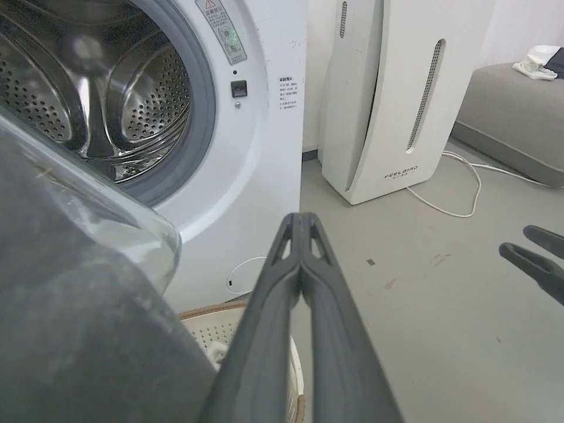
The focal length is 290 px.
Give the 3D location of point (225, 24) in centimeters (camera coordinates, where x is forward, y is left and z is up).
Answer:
(34.8, 7.0, 22.9)

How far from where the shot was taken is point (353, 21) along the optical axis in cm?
69.0

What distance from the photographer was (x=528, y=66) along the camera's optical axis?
98.7cm

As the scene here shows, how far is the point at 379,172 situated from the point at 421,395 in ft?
1.894

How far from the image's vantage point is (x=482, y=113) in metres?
1.116

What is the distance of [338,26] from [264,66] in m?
0.533

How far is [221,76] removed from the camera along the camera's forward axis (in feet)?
1.264

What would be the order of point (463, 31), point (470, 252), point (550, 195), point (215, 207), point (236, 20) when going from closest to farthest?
point (236, 20) < point (215, 207) < point (463, 31) < point (470, 252) < point (550, 195)

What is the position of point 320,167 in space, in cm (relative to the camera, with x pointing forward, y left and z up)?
(112.6, -14.8, 17.4)

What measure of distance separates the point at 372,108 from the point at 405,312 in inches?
20.76

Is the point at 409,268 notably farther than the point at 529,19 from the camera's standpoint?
No

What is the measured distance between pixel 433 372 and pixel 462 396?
62mm

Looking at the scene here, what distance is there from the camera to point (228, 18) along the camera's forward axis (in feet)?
1.130

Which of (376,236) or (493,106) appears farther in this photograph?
(493,106)

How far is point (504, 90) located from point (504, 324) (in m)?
0.892

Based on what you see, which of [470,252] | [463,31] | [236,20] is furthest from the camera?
[470,252]

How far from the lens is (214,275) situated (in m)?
0.591

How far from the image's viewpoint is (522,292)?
0.685 metres

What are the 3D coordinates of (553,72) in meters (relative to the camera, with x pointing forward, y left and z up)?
(0.928, -0.999, 0.514)

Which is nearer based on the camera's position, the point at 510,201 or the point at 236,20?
the point at 236,20

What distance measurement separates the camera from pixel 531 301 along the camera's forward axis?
66.3cm

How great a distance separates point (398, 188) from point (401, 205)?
6.2 cm

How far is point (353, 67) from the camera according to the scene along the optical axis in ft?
2.442
